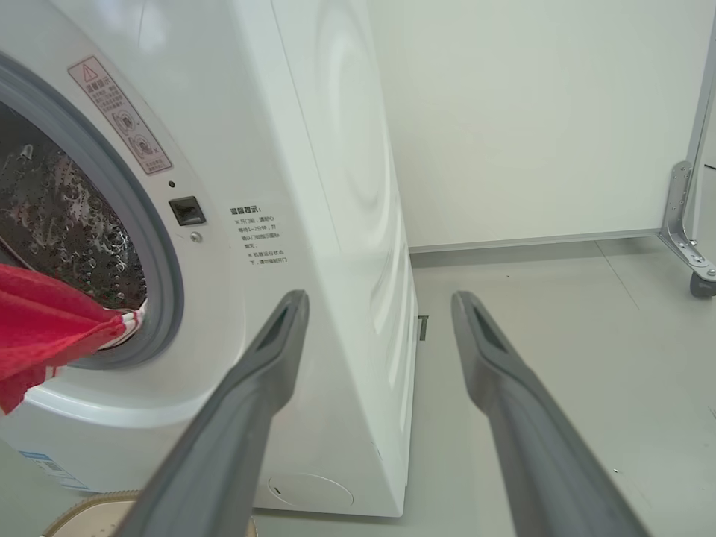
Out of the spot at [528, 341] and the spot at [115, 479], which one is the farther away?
the spot at [528, 341]
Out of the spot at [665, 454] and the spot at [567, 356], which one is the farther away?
the spot at [567, 356]
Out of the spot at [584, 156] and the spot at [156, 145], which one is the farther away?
the spot at [584, 156]
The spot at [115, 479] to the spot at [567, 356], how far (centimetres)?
74.3 centimeters
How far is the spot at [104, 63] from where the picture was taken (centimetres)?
22.1 centimeters
